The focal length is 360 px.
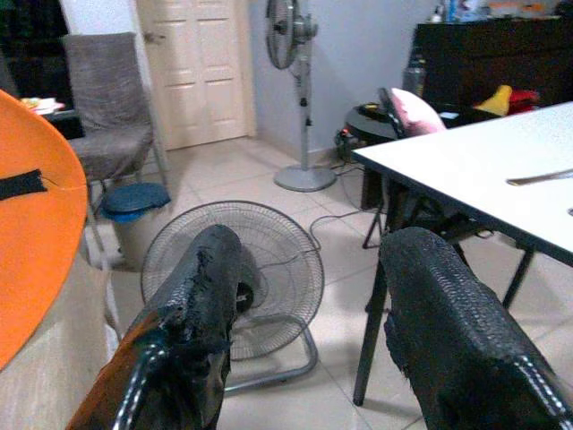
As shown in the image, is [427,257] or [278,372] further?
[278,372]

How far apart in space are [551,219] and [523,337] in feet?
1.520

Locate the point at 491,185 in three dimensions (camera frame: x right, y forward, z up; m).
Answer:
(0.287, 0.507, 0.035)

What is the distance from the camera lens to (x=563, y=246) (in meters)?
0.381

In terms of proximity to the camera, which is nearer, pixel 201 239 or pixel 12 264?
pixel 201 239

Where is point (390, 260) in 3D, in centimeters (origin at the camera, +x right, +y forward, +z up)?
(2.6, 9.1, -1.2)

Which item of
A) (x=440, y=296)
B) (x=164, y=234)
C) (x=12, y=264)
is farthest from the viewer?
(x=164, y=234)

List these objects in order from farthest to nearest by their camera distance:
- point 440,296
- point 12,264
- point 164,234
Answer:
point 164,234 → point 12,264 → point 440,296

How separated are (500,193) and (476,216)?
0.066 m

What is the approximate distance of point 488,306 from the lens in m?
0.063

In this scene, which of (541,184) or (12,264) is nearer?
(12,264)

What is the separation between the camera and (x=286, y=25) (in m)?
1.464

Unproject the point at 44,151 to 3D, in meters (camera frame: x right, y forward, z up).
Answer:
(-0.177, 0.264, 0.043)

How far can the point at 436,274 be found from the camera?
72 millimetres

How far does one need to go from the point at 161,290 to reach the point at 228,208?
0.768m

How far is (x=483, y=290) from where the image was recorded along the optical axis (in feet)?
0.222

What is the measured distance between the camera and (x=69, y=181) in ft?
0.898

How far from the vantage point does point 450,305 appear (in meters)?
0.064

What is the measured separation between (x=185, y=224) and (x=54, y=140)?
1.837ft

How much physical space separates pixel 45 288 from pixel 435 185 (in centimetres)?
46.9

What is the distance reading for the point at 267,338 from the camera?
3.200 feet

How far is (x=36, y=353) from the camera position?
25.8 centimetres
